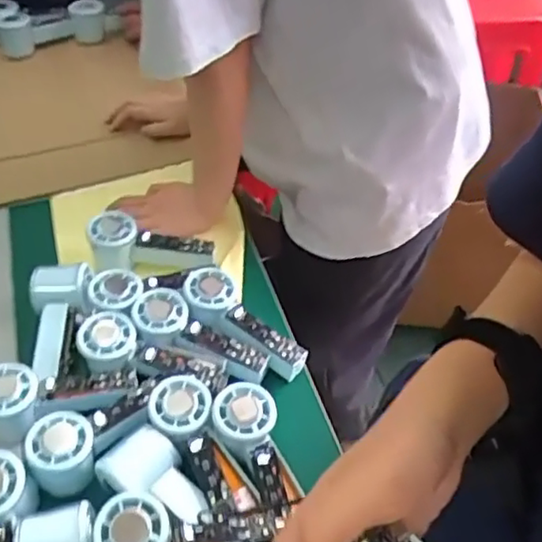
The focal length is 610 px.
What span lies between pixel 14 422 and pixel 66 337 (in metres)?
0.113

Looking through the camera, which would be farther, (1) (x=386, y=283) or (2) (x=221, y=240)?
(1) (x=386, y=283)

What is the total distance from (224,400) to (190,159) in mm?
435

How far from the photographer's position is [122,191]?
820 mm

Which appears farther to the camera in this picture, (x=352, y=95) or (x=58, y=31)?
(x=58, y=31)

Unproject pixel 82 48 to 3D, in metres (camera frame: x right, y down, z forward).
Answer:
(-0.324, -0.382, 1.068)

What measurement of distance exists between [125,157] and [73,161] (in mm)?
75

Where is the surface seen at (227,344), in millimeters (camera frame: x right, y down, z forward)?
(-44, 76, 623)

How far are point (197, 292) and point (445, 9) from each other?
0.409 m

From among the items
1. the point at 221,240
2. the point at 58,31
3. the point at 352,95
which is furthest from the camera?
the point at 58,31

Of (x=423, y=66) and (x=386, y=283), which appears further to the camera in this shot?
(x=386, y=283)

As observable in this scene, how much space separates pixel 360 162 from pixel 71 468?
45.4 centimetres

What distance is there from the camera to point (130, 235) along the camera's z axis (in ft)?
2.308

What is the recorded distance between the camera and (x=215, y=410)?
0.550m

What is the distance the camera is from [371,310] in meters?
0.979

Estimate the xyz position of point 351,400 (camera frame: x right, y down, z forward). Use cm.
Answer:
(14.7, 23.5, 110.4)

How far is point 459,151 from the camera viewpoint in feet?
2.559

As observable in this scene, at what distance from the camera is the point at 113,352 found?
1.962ft

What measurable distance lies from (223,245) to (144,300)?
0.194 metres

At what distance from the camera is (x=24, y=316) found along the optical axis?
2.262 feet

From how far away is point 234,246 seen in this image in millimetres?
793

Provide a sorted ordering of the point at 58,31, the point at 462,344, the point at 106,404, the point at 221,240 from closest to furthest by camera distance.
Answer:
the point at 462,344
the point at 106,404
the point at 221,240
the point at 58,31

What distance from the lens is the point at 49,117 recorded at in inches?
51.73
